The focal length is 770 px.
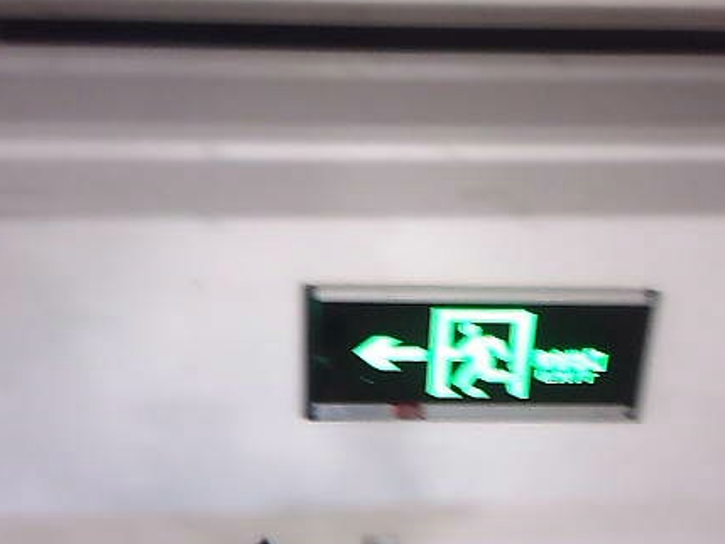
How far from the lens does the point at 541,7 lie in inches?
13.15

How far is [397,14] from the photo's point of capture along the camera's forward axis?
33.9 centimetres

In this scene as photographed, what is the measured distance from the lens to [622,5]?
0.333m

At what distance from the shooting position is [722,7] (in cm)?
33.5
